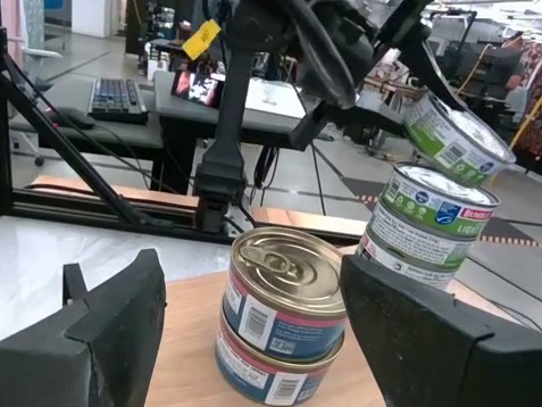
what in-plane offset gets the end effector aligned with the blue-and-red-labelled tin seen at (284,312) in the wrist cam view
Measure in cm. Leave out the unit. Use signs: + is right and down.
2.2, 7.0
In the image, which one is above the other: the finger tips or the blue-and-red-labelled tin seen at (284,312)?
the finger tips
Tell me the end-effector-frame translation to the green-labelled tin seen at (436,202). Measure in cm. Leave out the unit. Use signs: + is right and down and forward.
15.5, 4.3, 17.2
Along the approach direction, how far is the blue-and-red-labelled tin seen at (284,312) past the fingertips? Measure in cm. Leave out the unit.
7.1
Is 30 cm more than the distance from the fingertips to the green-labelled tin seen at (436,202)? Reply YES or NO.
YES
